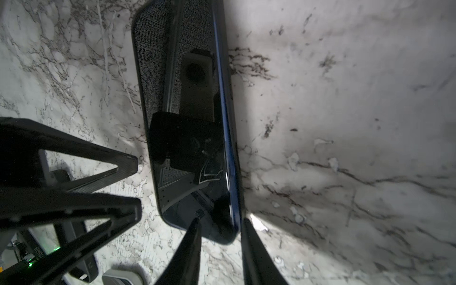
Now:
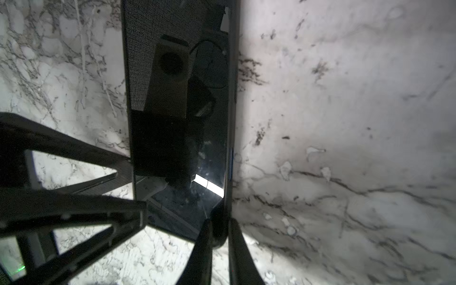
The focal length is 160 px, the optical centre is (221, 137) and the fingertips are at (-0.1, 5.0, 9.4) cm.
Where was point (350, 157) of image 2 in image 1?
[357, 148]
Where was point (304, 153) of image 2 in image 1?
[311, 144]
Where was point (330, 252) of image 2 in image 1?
[337, 240]
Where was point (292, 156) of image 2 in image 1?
[299, 147]
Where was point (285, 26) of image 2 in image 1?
[293, 22]
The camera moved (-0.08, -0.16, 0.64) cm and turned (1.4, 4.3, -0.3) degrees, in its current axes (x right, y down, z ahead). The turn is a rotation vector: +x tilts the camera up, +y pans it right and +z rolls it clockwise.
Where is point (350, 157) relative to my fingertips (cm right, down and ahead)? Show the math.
Match in image 1: (357, 148)
Lens distortion: small
With the camera's turn undone = (357, 148) rotated by (-1.4, -4.3, 0.3) degrees = (338, 152)
Parallax in x = 338 - 350 = -12 px
Pixels from centre = 338 - 221 = 117 px
Depth = (focal length × move right - pixels from centre × move ahead) / parallax = (160 × (-0.08) - 117 × 0.64) / (-12) = (-12.8 - 74.88) / (-12) = -87.68 / (-12) = 7.3 cm
Right of the camera = (x - centre x) × depth / focal length = (350 - 221) × 7.3 / 160 = 5.9 cm
Down from the camera = (y - centre y) × depth / focal length = (157 - 137) × 7.3 / 160 = 0.9 cm
Offset = (right, down, depth) - fingertips = (5.9, 0.9, 7.3) - (-0.1, 5.0, 9.4) = (6.0, -4.1, -2.1) cm
Between the fingers? no
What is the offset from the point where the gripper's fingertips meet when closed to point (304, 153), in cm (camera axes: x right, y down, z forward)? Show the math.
Match in image 1: (311, 144)
Lens distortion: small
With the camera's turn undone = (311, 144) rotated by (-1.4, -4.3, 0.3) degrees = (296, 148)
Parallax in x = 296 - 304 = -8 px, too small to triangulate
Depth ≈ 8.2 cm
Right of the camera = (x - centre x) × depth / focal length = (304 - 221) × 8.2 / 160 = 4.3 cm
Down from the camera = (y - centre y) × depth / focal length = (153 - 137) × 8.2 / 160 = 0.8 cm
Offset = (right, down, depth) - fingertips = (4.3, 0.8, 8.2) - (-0.1, 5.0, 9.4) = (4.4, -4.2, -1.2) cm
Between the fingers? no
